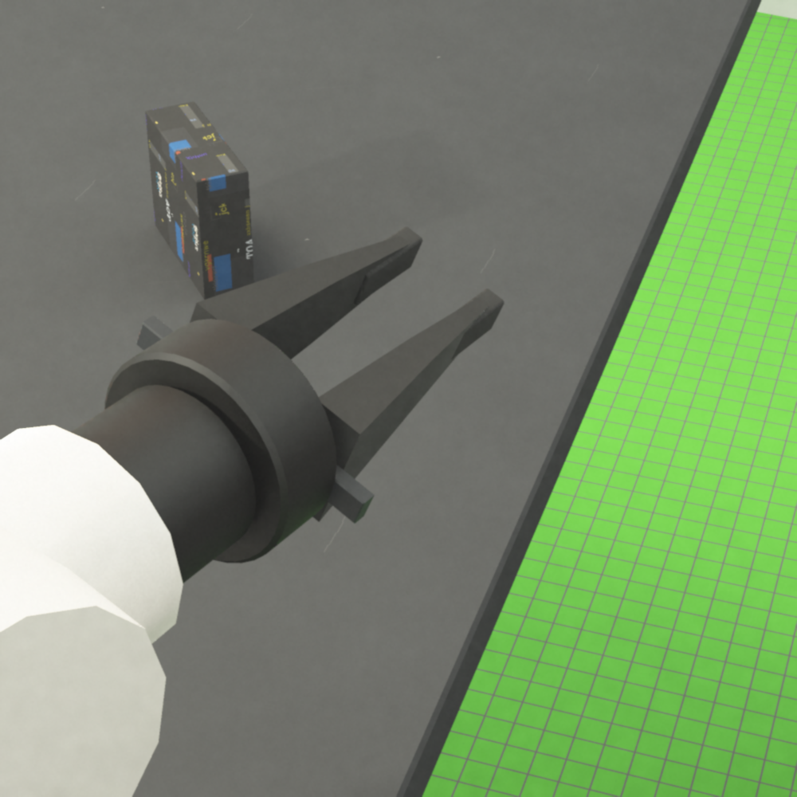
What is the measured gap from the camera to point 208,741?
0.728 m

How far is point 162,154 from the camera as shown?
38.98 inches

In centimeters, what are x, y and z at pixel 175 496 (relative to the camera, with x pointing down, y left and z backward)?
(2.7, 6.2, -51.9)

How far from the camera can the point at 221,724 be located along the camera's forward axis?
0.736m

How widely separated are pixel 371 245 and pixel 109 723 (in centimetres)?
22.9

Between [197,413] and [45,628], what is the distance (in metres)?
0.116

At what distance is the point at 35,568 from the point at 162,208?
586mm

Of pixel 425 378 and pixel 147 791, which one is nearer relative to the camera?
pixel 425 378

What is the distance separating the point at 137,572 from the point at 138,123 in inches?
27.21

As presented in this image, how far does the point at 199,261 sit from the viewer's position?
3.193 ft

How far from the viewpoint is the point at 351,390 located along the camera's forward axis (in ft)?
1.887

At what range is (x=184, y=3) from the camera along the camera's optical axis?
129.0cm

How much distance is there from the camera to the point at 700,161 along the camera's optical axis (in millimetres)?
2900

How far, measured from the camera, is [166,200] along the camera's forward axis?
1008 mm

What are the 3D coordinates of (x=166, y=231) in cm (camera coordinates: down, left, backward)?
(-9.2, 12.8, -102.3)

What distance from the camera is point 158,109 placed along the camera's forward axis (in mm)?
1004

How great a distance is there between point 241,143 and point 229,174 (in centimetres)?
18.3

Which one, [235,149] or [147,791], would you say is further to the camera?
[235,149]

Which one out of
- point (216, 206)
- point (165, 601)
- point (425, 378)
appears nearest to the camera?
point (165, 601)

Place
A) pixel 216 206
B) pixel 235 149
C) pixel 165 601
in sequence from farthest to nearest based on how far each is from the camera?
pixel 235 149
pixel 216 206
pixel 165 601

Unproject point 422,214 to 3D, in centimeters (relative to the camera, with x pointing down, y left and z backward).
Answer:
(-10.5, -1.4, -105.7)

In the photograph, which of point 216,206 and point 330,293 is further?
point 216,206

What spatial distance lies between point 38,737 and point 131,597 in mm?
56
